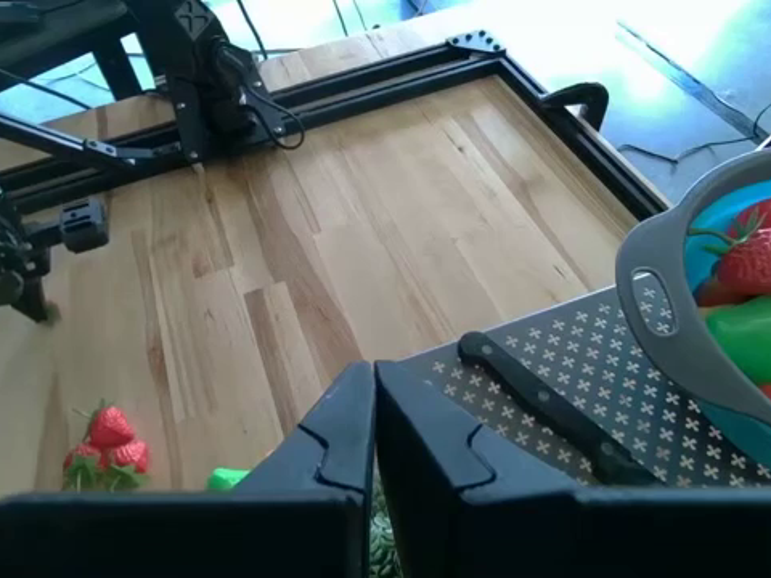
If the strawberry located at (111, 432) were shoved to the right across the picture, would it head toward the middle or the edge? the middle
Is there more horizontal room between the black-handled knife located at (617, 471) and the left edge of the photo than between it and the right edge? yes
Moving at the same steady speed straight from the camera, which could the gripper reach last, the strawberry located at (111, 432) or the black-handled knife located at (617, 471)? the strawberry
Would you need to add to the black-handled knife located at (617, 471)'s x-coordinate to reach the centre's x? no
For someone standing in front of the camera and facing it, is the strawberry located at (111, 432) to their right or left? right
